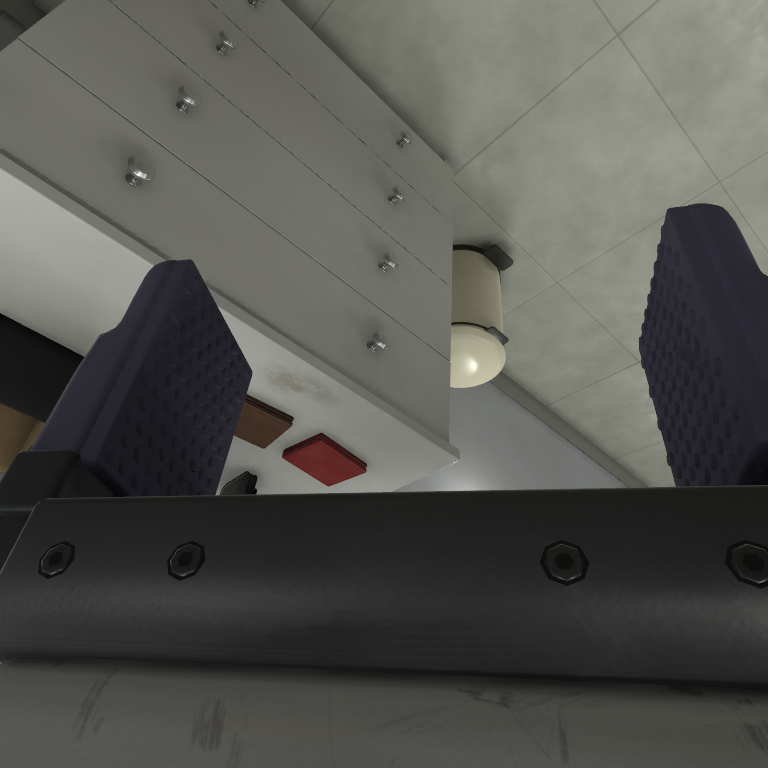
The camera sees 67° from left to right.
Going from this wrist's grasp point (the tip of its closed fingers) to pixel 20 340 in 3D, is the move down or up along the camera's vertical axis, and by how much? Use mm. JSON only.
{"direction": "up", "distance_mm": 39}

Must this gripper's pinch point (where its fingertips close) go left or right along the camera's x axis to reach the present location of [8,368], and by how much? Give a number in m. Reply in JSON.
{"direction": "left", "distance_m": 0.484}

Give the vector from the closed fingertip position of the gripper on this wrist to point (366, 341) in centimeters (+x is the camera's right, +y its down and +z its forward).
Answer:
(-3.6, -4.9, 78.5)

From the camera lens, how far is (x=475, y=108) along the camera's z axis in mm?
1438

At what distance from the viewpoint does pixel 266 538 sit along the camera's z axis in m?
0.069

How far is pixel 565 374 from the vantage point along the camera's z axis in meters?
2.151

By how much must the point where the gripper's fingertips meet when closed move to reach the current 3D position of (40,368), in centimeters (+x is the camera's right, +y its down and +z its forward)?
(-46.0, -0.2, 63.1)

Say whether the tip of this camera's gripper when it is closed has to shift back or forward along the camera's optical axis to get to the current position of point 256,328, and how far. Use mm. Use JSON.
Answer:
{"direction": "forward", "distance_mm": 614}

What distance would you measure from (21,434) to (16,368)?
19.6cm

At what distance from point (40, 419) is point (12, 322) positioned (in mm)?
140

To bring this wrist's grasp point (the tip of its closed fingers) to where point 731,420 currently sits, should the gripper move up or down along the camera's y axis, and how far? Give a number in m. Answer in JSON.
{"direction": "down", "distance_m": 0.023}

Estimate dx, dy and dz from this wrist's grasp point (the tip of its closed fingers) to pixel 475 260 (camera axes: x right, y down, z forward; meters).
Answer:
(0.261, -0.346, 1.577)

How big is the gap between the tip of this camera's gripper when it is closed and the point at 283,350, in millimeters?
651

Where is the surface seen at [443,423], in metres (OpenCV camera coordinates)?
(0.099, 0.066, 0.964)

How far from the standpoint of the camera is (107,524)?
0.074 metres

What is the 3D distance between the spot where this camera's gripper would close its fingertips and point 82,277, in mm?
685

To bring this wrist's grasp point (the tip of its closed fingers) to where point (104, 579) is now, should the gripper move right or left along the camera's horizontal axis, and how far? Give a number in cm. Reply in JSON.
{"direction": "left", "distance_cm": 4.2}

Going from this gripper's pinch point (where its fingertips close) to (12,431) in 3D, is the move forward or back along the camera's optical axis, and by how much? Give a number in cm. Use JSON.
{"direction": "forward", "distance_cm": 75.0}

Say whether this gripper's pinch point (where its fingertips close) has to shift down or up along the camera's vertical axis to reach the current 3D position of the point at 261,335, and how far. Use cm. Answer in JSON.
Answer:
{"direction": "up", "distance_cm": 4.5}
